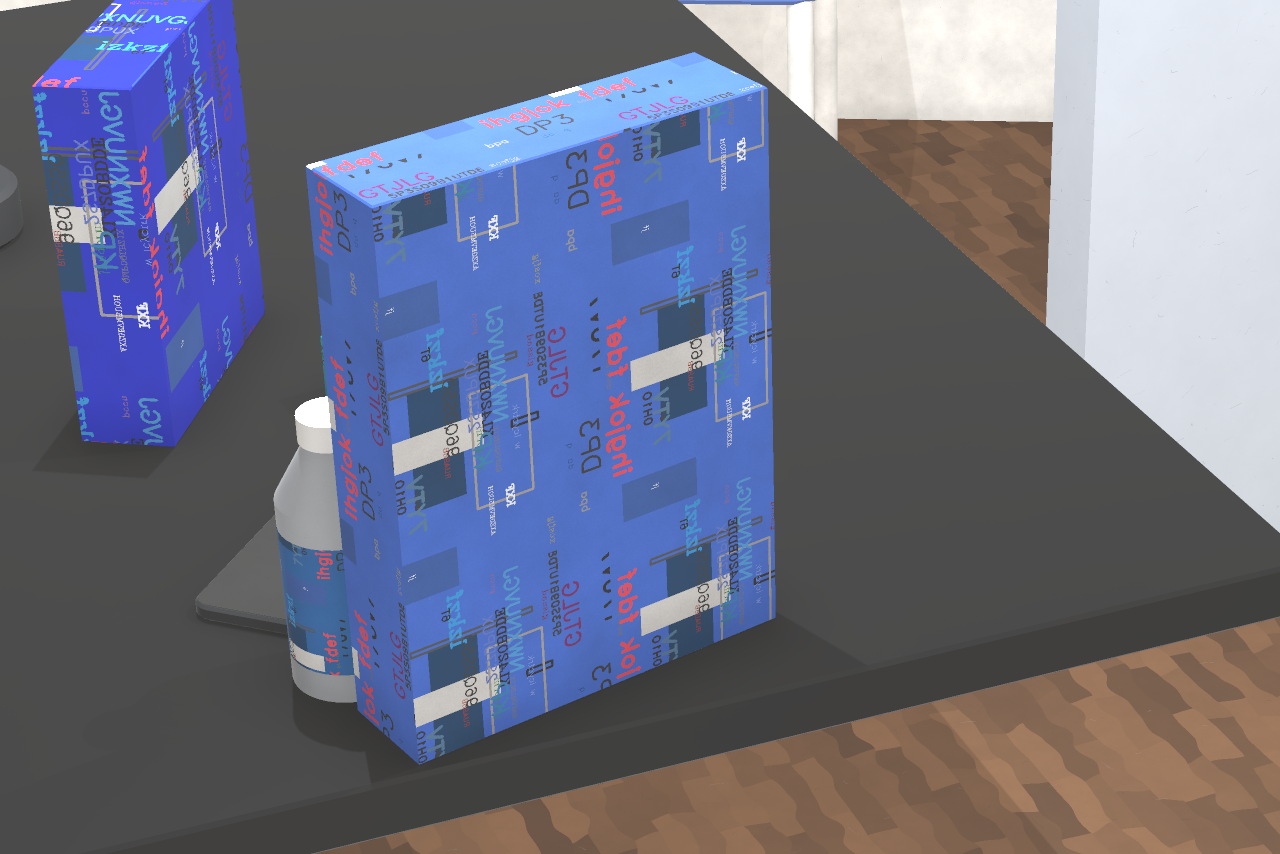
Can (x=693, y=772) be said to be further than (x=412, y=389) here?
Yes

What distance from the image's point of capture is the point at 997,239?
358.3cm

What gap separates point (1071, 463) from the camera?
1548mm

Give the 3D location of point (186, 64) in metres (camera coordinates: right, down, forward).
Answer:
(-0.241, -0.192, 1.578)

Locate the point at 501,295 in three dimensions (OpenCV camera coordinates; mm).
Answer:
(-58, -55, 1253)

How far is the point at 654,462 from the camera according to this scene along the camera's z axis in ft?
4.40

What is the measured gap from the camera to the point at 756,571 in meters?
1.41

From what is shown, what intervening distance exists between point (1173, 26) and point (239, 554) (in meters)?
1.32

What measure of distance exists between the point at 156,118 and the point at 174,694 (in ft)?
1.06

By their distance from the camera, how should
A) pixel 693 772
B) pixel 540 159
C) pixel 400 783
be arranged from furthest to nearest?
pixel 693 772, pixel 400 783, pixel 540 159

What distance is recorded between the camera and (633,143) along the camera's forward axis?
126.3 cm

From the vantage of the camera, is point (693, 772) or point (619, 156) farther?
point (693, 772)

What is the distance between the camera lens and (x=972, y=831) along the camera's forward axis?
2544 millimetres

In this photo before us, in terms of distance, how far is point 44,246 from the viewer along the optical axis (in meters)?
1.83

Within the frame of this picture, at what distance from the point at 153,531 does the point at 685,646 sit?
300mm

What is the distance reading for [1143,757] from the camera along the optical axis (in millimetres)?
2631

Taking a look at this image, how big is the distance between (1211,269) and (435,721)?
151.1cm

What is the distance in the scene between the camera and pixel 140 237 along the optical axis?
5.046ft

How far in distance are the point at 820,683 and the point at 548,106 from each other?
0.30 m

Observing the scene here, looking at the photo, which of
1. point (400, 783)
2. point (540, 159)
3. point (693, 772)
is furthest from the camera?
point (693, 772)

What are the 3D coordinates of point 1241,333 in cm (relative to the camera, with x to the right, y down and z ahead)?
(55.1, -8.6, 272.5)

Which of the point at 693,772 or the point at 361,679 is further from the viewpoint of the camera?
the point at 693,772

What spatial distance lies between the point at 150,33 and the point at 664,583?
17.03 inches
